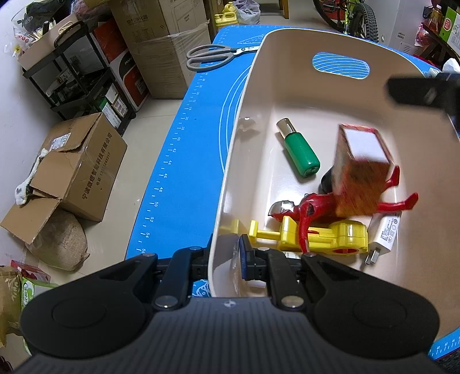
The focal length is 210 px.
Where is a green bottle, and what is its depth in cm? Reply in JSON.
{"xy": [300, 151], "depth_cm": 22.5}
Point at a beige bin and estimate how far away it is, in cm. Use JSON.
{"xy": [258, 72], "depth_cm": 17.7}
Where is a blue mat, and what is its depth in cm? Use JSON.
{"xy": [184, 160], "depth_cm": 26.8}
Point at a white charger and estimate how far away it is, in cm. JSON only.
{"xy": [384, 234], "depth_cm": 15.9}
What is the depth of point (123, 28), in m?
0.630
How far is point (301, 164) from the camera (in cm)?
22.2
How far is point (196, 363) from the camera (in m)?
0.034
